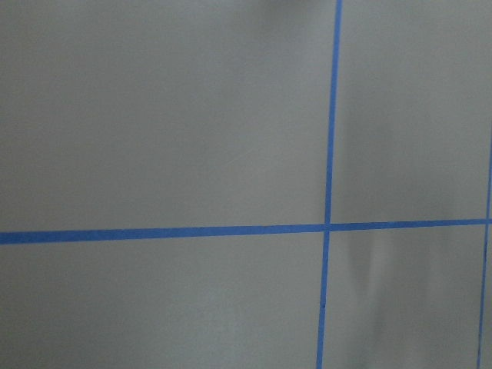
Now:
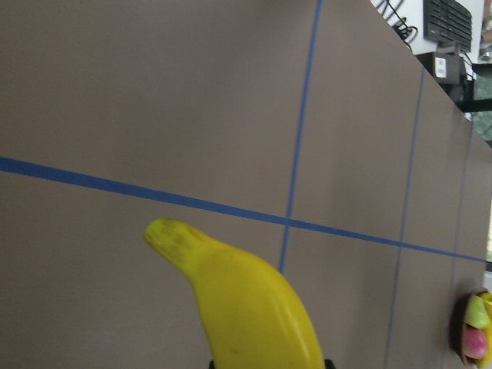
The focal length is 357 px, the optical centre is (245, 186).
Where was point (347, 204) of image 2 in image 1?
[405, 193]
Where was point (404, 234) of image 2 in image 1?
[490, 210]
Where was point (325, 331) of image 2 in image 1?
[394, 331]
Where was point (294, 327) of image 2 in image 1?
out of view
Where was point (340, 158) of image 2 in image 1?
[386, 145]
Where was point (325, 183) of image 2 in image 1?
[370, 176]
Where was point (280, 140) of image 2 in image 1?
[304, 145]
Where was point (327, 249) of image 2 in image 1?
[384, 246]
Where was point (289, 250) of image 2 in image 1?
[334, 256]
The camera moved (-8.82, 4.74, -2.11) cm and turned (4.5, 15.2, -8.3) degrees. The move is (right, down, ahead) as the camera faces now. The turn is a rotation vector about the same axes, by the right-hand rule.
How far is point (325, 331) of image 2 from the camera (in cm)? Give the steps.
Match in image 1: (394, 331)
Lens distortion: small
Without the rotation = (394, 331) rotated by (-4.5, -15.2, 8.3) degrees = (272, 367)
Disparity in x = 272 - 325 = -53 px
Pixels from centre = 272 - 245 = 27 px
Depth = (focal length · move right - pixels from centre · move ahead) / disparity = (357 · (-8.82) - 27 · (-2.11)) / (-53) = (-3148.74 - (-56.97)) / (-53) = -3091.77 / (-53) = 58.3 cm
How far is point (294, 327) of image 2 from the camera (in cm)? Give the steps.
Match in image 1: out of view, so can't triangulate
Estimated depth ≈ 12.2 cm
